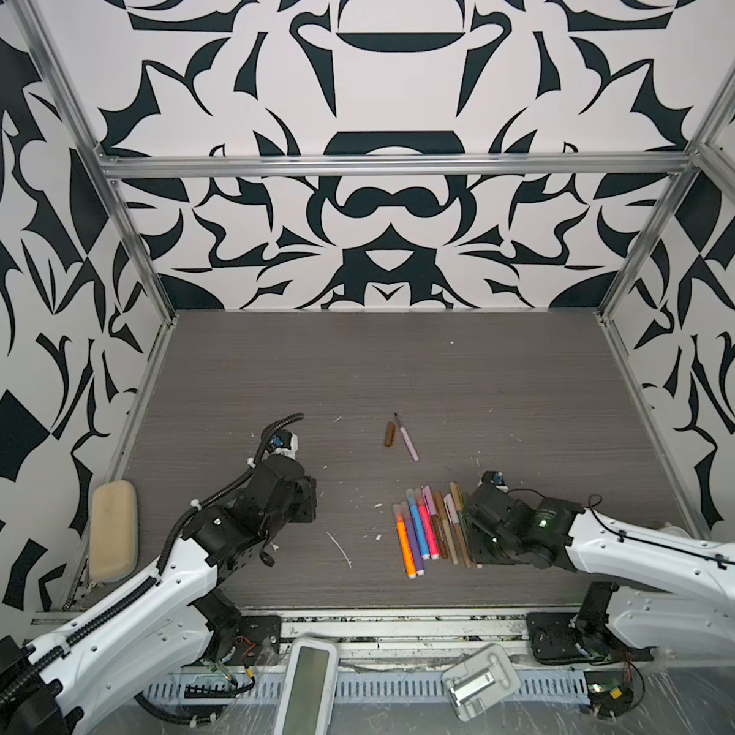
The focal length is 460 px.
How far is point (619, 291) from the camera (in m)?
1.190
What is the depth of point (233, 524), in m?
0.589
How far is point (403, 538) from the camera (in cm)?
85.1
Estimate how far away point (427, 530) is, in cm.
85.8
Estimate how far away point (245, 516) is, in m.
0.619
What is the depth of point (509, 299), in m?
1.258
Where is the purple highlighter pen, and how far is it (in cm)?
(414, 546), 84.0 cm
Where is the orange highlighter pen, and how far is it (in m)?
(405, 546), 0.841 m
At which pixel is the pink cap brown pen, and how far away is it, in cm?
(431, 506), 88.9 cm
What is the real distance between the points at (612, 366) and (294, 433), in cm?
81.7
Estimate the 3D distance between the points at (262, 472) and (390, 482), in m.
0.382
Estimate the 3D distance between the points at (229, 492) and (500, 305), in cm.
90.1
